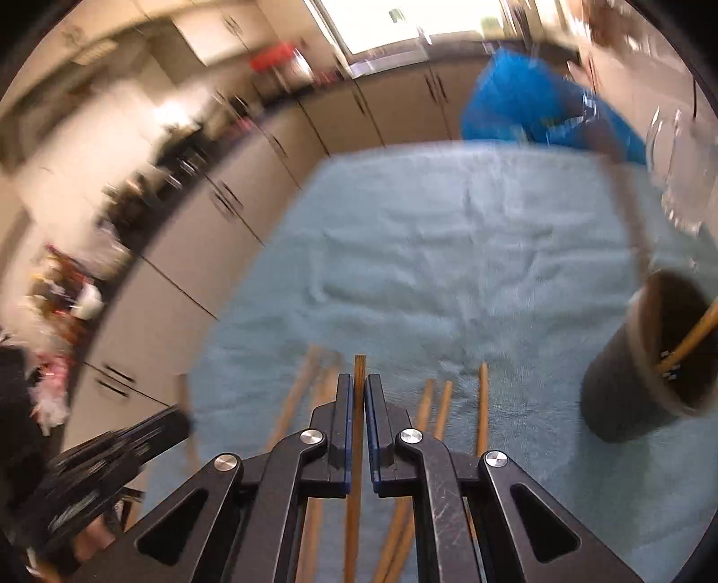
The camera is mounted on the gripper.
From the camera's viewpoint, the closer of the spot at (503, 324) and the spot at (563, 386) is the spot at (563, 386).
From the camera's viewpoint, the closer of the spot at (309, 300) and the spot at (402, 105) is the spot at (309, 300).
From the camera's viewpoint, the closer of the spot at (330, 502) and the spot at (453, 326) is the spot at (330, 502).
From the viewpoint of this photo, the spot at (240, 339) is 12.1 in away.
